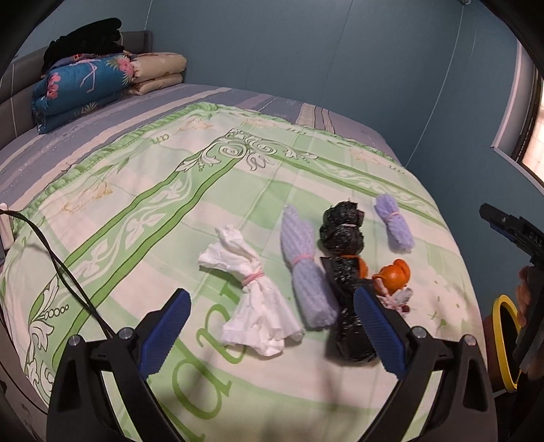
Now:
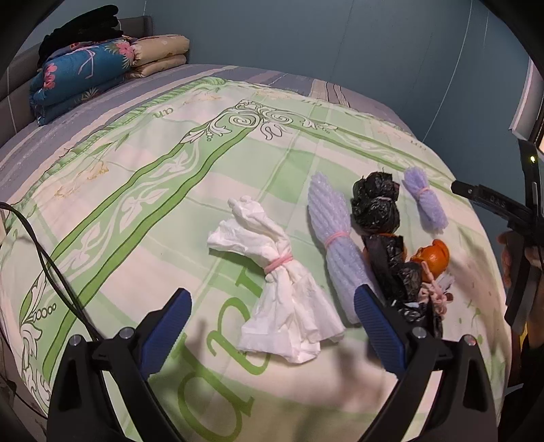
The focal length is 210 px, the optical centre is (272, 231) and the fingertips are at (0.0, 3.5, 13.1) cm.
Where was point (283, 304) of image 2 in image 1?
[255, 309]
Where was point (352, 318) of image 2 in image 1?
[311, 322]
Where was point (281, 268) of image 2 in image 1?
[254, 281]
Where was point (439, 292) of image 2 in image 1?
[394, 304]
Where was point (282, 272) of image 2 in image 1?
[254, 284]
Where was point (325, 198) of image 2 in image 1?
[294, 226]
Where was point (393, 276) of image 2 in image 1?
[344, 290]
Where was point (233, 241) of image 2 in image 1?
[218, 260]
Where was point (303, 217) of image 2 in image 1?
[277, 241]
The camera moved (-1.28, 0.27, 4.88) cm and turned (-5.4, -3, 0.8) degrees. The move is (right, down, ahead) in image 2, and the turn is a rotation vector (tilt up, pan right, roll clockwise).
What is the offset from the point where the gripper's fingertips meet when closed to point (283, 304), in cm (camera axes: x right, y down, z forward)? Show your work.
Match in image 1: (255, 309)
Lens distortion: too large to triangulate
Depth ~ 13.9 cm
Right of the camera ~ 0.8 cm
Down from the camera ~ 5.1 cm
From the fingertips = (right, down, depth) - fingertips = (0.8, 5.1, 13.9) - (0.0, 3.5, 13.1) = (0.8, 1.6, 0.8) cm
Is that point where the fingertips would close? maybe
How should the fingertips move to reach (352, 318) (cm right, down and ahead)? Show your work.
Match in image 1: (311, 322)
Lens distortion: too large to triangulate
Depth ~ 14.1 cm
Right of the camera ~ 6.1 cm
Down from the camera ~ 6.6 cm
From the fingertips = (right, down, depth) - fingertips = (6.1, 6.6, 14.1) - (0.0, 3.5, 13.1) = (6.1, 3.1, 1.0) cm
Is that point where the fingertips would close? no
